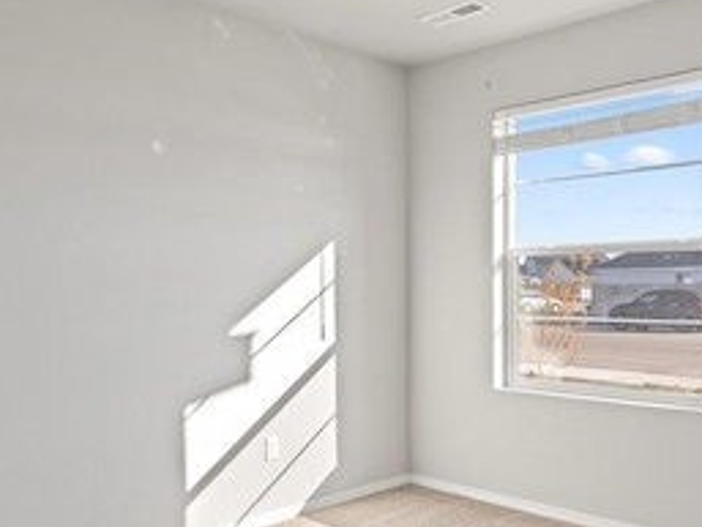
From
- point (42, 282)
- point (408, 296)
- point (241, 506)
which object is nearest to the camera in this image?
point (42, 282)

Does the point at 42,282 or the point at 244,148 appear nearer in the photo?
the point at 42,282

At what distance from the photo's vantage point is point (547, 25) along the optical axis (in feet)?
13.8

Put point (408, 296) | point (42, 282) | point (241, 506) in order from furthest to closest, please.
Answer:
point (408, 296) > point (241, 506) > point (42, 282)

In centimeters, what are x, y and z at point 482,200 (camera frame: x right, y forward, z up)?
(74, 461, 35)

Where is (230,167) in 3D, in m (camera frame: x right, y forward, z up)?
(-0.57, 4.16, 0.46)

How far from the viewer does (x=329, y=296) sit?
15.1 ft

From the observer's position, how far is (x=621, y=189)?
4.07 metres

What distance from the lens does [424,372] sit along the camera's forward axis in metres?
4.92

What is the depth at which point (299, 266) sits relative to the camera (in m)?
4.46

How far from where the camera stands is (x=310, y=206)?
4517 millimetres

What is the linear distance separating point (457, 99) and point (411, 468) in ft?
7.24

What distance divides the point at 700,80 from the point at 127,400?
2932mm

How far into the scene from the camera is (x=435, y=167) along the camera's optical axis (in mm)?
4857

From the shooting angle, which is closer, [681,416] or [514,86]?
[681,416]

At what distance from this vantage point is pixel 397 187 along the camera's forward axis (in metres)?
4.96

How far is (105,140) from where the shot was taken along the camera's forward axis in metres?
3.70

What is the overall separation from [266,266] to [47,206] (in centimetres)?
114

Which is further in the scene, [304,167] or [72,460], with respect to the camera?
[304,167]

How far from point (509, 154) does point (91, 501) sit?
2.68 m

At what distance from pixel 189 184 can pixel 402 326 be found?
1631 millimetres

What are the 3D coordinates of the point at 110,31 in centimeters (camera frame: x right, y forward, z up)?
(-101, 373, 99)

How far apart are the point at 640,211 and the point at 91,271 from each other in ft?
8.33
